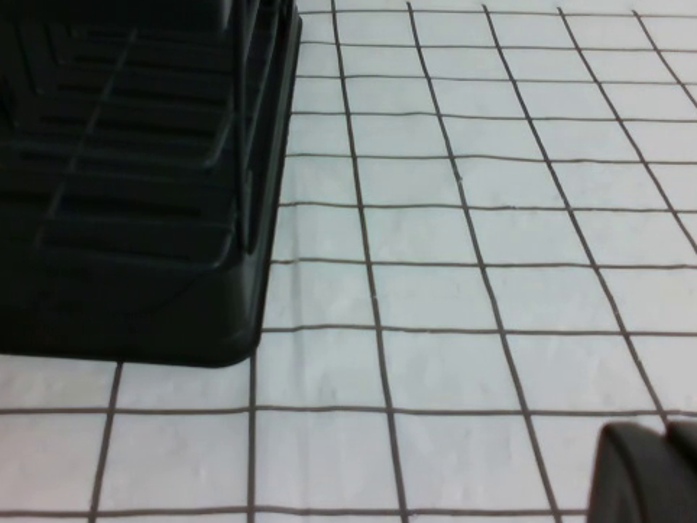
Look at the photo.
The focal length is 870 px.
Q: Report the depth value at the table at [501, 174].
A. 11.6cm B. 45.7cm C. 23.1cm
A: B
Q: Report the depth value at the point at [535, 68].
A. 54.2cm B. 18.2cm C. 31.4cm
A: A
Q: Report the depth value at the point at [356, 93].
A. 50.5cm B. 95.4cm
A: A
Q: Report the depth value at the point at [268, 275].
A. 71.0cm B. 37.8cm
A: B
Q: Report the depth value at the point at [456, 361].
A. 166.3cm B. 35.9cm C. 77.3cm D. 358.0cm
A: B
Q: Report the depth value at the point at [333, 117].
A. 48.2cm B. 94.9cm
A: A
